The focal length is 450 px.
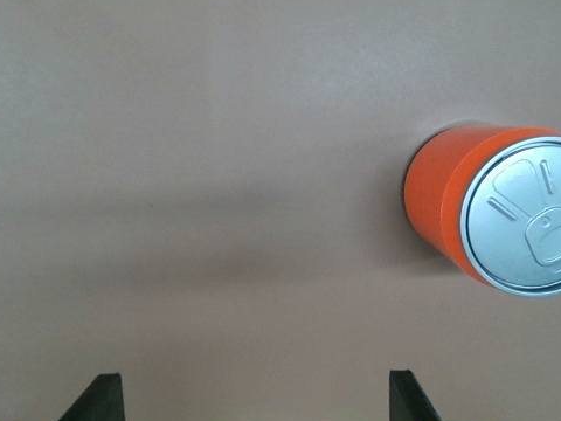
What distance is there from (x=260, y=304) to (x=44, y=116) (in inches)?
16.19

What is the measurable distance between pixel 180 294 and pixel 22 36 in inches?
16.60

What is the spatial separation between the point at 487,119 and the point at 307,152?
25.4 centimetres

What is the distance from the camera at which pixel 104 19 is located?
61.3cm

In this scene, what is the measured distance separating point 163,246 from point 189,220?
5.7 cm

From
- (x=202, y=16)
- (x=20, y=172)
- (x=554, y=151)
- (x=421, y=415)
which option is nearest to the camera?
(x=421, y=415)

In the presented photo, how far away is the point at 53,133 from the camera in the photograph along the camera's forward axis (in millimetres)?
645

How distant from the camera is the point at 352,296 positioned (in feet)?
2.226

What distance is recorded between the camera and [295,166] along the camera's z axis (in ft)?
2.111

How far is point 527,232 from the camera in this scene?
44.2 cm

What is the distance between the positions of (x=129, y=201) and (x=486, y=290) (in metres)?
0.546

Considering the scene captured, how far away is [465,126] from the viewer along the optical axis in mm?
598

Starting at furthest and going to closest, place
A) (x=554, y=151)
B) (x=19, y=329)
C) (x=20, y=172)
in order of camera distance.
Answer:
(x=19, y=329) → (x=20, y=172) → (x=554, y=151)

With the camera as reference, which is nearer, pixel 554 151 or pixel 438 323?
pixel 554 151

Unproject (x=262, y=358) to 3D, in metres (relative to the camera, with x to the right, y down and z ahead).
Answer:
(-0.028, 0.230, 0.703)

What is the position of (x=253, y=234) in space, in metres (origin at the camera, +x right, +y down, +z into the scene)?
(-0.040, 0.035, 0.665)

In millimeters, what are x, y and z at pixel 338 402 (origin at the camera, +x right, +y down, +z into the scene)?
(92, 306, 714)

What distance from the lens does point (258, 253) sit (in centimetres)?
67.0

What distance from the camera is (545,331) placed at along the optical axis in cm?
67.8

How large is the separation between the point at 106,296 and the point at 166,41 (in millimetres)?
385

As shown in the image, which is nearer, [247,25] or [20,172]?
[247,25]

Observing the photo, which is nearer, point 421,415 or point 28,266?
point 421,415

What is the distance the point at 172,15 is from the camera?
0.609m
